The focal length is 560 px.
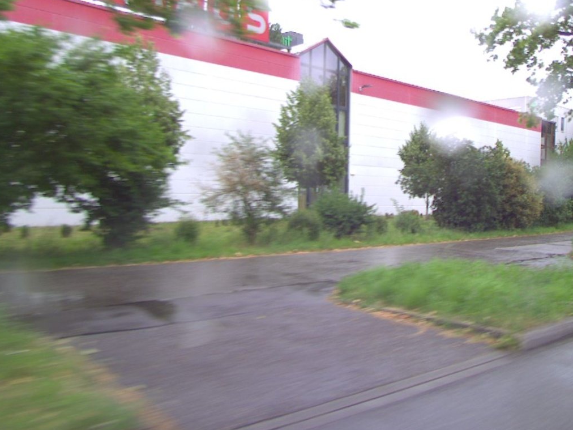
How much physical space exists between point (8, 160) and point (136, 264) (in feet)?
10.2

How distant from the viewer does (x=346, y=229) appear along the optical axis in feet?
54.2

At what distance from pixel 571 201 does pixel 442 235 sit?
1002 cm

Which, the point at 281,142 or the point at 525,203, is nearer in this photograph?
the point at 525,203

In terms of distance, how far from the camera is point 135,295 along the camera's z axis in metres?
8.48

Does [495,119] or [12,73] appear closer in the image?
[12,73]

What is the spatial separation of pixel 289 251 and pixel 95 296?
20.2ft

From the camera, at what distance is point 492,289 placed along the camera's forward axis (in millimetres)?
7157

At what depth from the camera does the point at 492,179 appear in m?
19.7

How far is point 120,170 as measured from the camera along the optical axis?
10883mm

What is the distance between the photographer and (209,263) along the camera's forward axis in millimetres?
11953

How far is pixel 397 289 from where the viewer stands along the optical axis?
7.83 meters

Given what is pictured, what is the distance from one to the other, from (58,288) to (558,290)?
7330 mm

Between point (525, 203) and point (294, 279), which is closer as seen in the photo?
point (294, 279)

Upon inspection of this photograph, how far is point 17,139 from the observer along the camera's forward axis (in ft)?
38.3

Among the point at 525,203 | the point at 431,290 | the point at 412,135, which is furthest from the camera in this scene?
the point at 412,135

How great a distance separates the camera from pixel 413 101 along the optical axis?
38595mm

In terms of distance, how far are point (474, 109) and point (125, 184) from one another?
37.2 metres

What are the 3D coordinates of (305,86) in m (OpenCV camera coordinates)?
(0.92, -5.70, 26.06)

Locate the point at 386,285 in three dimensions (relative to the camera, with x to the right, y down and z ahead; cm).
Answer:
(144, 97, 797)

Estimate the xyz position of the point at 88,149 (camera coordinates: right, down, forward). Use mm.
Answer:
(-3535, -1135, 10698)

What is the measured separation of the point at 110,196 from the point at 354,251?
5.85 metres

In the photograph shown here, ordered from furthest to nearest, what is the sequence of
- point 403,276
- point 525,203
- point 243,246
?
point 525,203 → point 243,246 → point 403,276
